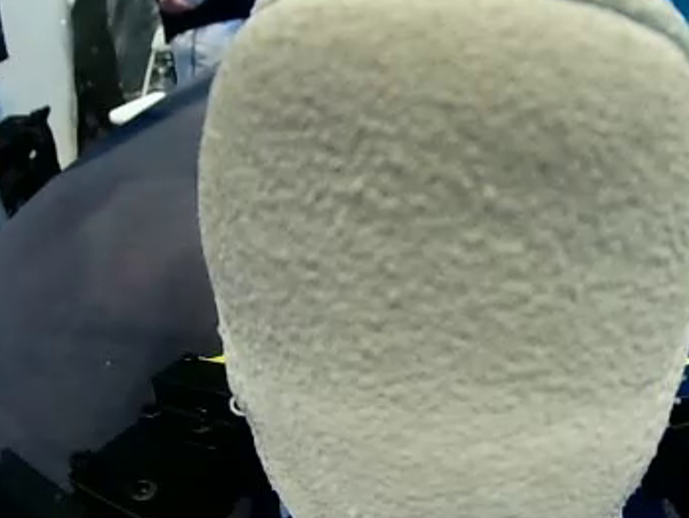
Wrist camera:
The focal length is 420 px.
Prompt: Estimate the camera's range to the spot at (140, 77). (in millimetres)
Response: 2471 mm

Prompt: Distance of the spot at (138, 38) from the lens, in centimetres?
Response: 236.3 cm

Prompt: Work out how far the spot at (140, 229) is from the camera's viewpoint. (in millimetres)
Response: 246 mm

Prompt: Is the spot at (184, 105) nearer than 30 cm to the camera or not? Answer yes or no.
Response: no

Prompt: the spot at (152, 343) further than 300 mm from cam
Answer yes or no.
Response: no

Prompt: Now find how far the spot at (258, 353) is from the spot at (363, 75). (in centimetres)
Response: 4.1 cm

